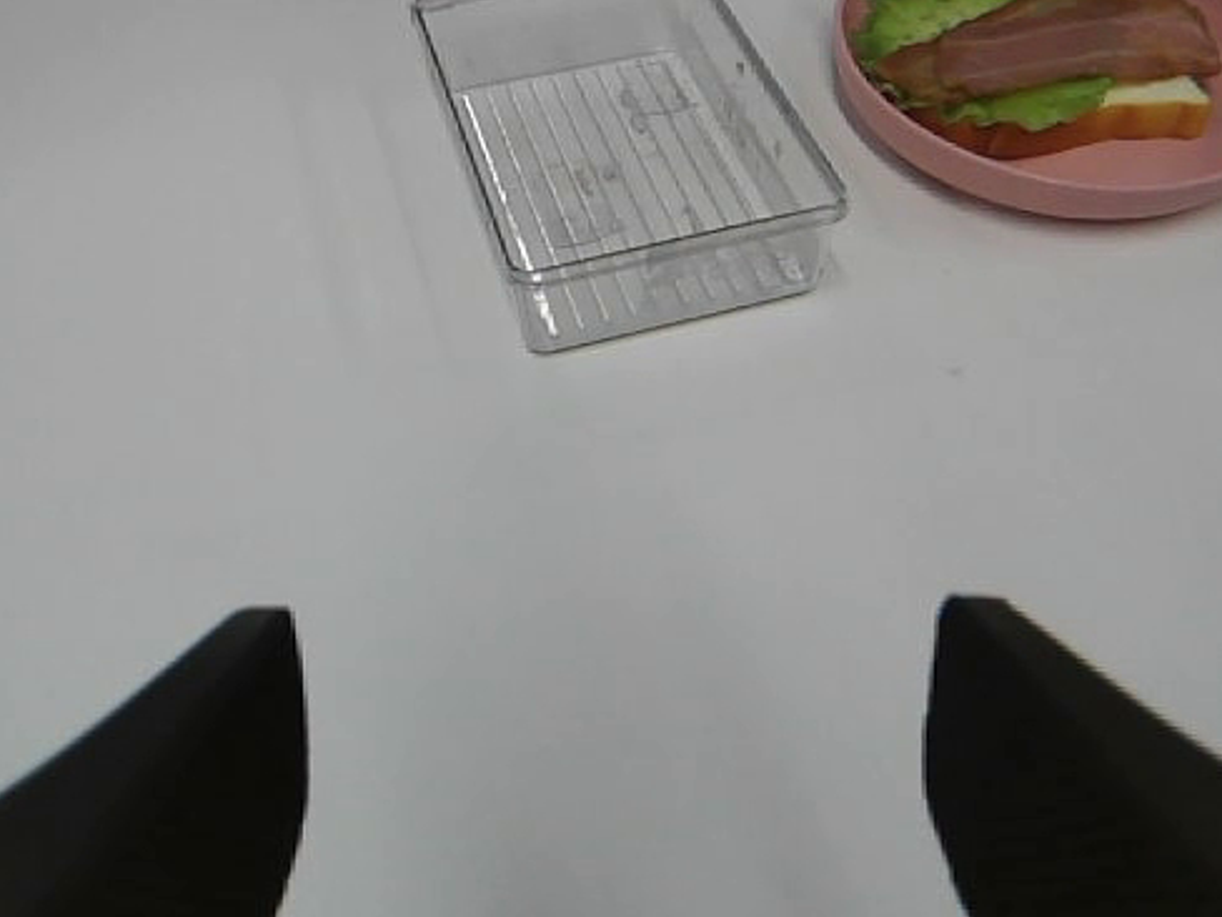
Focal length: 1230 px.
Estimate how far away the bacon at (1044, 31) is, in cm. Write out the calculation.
True size: about 13.3 cm
Edges: (912, 45), (1201, 15)
Size in the image = sqrt((1201 - 912)^2 + (45 - 15)^2) = 291 px
Distance = focal length * true size / size in the image = 1230 * 13.3 / 291 = 56.2 cm
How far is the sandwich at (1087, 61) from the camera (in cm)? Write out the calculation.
True size: about 15.9 cm
Edges: (857, 61), (1220, 61)
Size in the image = 1220 - 857 = 363 px
Distance = focal length * true size / size in the image = 1230 * 15.9 / 363 = 53.9 cm
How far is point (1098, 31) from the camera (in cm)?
54.7
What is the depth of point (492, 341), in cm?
48.3
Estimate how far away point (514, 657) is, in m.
0.394
